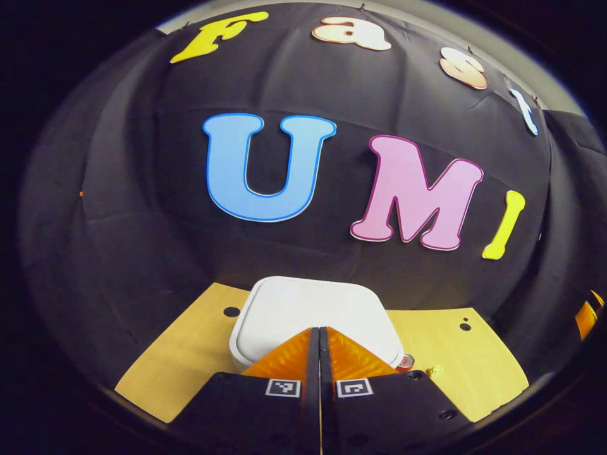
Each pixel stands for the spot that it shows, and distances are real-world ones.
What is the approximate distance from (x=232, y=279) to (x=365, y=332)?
548mm

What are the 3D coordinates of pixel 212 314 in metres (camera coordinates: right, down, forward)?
(-0.304, 0.313, 0.554)

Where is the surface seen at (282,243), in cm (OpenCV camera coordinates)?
(-5.7, 5.0, 55.8)

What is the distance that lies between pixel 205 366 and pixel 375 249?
0.59 m

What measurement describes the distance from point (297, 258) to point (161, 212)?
48.0 cm

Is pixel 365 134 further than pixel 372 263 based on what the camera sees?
No

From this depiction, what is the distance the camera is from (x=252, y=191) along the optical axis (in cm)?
48.9

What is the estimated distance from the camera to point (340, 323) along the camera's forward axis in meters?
0.23

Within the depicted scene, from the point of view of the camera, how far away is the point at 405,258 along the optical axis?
1.780ft

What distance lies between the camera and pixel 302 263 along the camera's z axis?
585 mm

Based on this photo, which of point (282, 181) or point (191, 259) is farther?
point (191, 259)

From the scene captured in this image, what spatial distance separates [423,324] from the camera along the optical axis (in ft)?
1.88

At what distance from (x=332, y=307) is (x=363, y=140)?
0.40 metres

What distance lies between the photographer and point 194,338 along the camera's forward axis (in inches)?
16.99

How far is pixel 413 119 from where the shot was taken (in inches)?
14.95

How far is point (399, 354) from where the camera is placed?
17.3 cm

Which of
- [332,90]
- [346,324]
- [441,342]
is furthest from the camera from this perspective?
[441,342]

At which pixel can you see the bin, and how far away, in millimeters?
(313, 309), 257 millimeters
